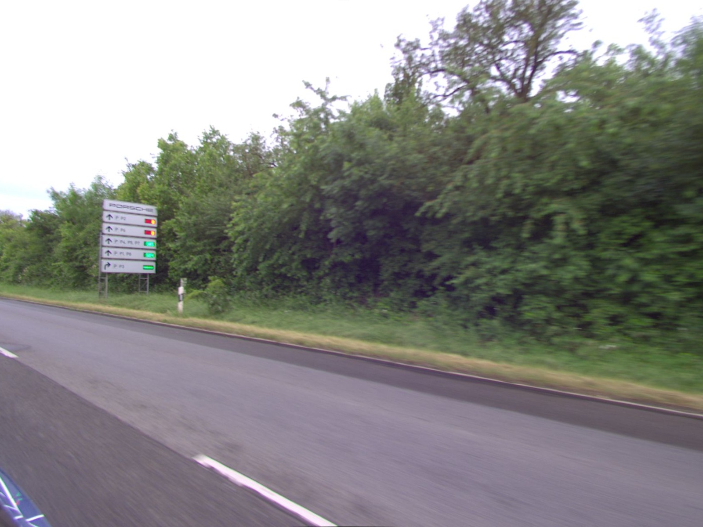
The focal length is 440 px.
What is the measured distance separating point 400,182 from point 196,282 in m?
11.8

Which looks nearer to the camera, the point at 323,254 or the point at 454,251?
the point at 454,251

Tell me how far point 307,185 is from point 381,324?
6.08 meters

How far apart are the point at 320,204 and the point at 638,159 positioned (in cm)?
959

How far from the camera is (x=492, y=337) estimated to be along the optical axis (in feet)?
31.9

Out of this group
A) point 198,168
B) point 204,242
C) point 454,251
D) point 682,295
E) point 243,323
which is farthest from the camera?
point 198,168

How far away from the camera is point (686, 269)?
8270 millimetres

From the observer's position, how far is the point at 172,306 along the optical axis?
17.1 metres

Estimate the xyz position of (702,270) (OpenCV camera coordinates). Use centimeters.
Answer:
(633, 12, 798)

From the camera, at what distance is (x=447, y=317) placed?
35.5 feet

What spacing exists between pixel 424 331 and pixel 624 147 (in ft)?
19.3

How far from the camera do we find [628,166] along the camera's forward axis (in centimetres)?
961

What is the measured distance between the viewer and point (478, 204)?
10917 mm

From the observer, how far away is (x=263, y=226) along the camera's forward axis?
16377mm

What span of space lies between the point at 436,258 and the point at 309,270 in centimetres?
545

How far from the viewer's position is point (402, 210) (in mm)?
14116

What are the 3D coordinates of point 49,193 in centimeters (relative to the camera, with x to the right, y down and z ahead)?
(-2331, -528, 3355)

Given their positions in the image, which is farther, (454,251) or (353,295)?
(353,295)

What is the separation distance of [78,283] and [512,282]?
102 feet

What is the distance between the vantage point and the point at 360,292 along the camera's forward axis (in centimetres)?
1549

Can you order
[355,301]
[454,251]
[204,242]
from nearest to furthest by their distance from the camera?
[454,251], [355,301], [204,242]

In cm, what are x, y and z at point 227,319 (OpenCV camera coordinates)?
(-408, 180, 1432)
